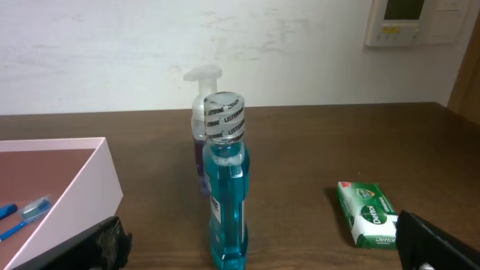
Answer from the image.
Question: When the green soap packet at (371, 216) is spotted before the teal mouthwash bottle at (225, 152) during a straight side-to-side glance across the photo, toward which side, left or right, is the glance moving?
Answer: left

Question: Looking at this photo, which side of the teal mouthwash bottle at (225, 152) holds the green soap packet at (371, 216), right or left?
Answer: right

